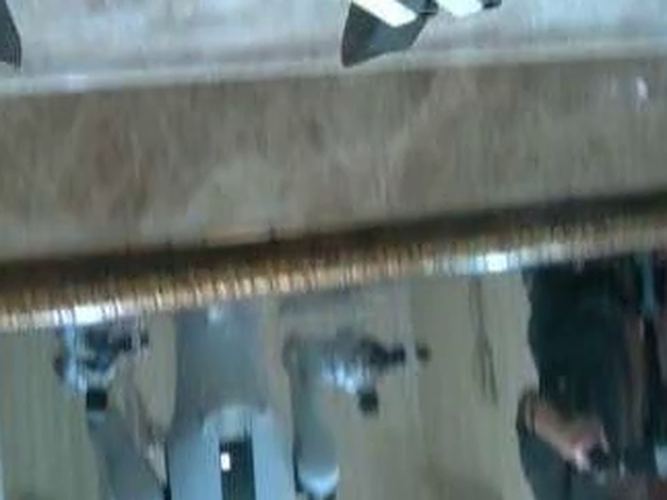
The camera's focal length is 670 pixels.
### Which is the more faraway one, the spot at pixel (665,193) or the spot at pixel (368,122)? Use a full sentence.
Out of the spot at pixel (665,193) and the spot at pixel (368,122), the one further from the camera is the spot at pixel (665,193).

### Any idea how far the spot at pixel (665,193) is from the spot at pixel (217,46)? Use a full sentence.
The direct distance between the spot at pixel (665,193) and the spot at pixel (217,46) works out to 0.542 meters.

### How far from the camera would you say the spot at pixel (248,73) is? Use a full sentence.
In camera coordinates, the spot at pixel (248,73) has a depth of 0.697 meters.

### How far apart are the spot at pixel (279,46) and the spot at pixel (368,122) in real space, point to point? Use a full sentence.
Between the spot at pixel (279,46) and the spot at pixel (368,122), the distance is 0.124 meters.

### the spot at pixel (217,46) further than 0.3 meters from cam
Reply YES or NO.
YES

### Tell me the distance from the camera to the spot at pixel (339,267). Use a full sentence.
The distance between the lens and the spot at pixel (339,267) is 0.690 meters.

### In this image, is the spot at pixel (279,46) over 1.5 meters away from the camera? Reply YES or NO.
NO

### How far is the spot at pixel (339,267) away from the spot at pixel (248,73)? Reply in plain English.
Straight-line distance, the spot at pixel (339,267) to the spot at pixel (248,73): 0.177 meters.

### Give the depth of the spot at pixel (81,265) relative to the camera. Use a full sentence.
The spot at pixel (81,265) lies at roughly 0.616 meters from the camera.

